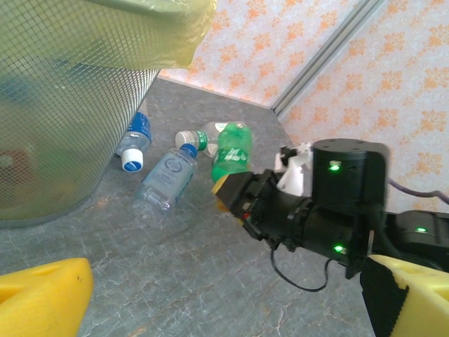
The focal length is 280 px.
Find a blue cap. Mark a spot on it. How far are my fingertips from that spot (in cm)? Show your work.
Where the fingertips would meet: at (224, 271), depth: about 9.4 cm
Blue cap: at (189, 149), depth: about 47.7 cm
Forward = object depth - fingertip depth = 47.7 - 9.4 = 38.3 cm
Right of the fingertips: about -5.5 cm
Down from the fingertips: about -6.9 cm
Straight-line distance = sqrt(forward^2 + right^2 + down^2) = sqrt(38.3^2 + (-5.5)^2 + (-6.9)^2) = 39.3 cm
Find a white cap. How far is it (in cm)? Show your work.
Pixel: (131, 156)
Edge pixels: (132, 148), (132, 171)
Apparent span = 171 - 148 = 23 px
Real span: about 3.4 cm
Depth = focal length * real span / apparent span = 280 * 3.4 / 23 = 41.4 cm
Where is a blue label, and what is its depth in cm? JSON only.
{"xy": [141, 122], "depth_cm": 42.2}
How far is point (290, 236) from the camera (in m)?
0.307
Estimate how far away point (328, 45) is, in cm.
78.8
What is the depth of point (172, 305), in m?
0.341
